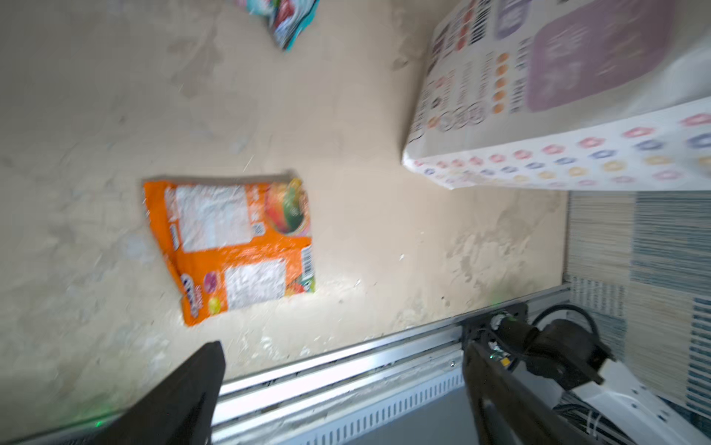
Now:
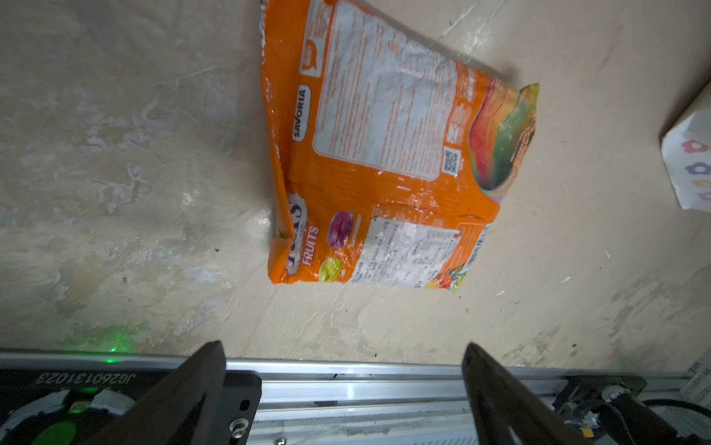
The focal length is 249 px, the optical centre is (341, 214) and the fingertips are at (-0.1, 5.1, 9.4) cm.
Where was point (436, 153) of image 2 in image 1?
[246, 229]
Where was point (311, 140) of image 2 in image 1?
[182, 247]
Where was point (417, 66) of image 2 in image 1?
[223, 197]
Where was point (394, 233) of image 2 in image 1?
[240, 273]
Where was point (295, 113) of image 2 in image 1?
[171, 238]
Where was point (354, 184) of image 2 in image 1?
[208, 259]
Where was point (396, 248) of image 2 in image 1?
[247, 280]
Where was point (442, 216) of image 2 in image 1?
[265, 255]
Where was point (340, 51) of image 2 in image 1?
[182, 206]
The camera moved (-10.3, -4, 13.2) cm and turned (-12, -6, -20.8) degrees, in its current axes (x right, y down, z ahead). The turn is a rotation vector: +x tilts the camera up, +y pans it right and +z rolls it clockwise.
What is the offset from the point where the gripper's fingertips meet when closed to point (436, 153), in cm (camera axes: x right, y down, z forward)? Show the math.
In image 1: (246, 229)
Lens distortion: small
With the camera's turn undone = (246, 229) rotated by (12, 6, 20.8) degrees = (283, 148)
Disparity in x = 283 - 436 = -153 px
Pixels from centre = 283 - 341 = -58 px
Depth = (focal length * move right - pixels from centre * move ahead) / disparity = (249 * (-10.3) - (-58) * 13.2) / (-153) = (-2564.7 - (-765.6)) / (-153) = -1799.1 / (-153) = 11.8 cm
Right of the camera ≈ 4.5 cm
Down from the camera ≈ -2.7 cm
Offset = (right, down, depth) - fingertips = (4.5, -2.7, 11.8) - (-0.1, 5.1, 9.4) = (4.6, -7.8, 2.4) cm
Would closing now pinch that exact spot? no
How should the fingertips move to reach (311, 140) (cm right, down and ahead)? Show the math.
In image 1: (182, 247)
Lens distortion: small
With the camera's turn undone = (182, 247) rotated by (12, 6, 20.8) degrees = (222, 144)
Disparity in x = 222 - 311 = -89 px
Pixels from centre = 222 - 341 = -119 px
Depth = (focal length * move right - pixels from centre * move ahead) / disparity = (249 * (-10.3) - (-119) * 13.2) / (-89) = (-2564.7 - (-1570.8)) / (-89) = -993.9 / (-89) = 11.2 cm
Right of the camera ≈ -1.3 cm
Down from the camera ≈ -3.1 cm
Offset = (right, down, depth) - fingertips = (-1.3, -3.1, 11.2) - (-0.1, 5.1, 9.4) = (-1.2, -8.2, 1.8) cm
Would closing now pinch that exact spot? no
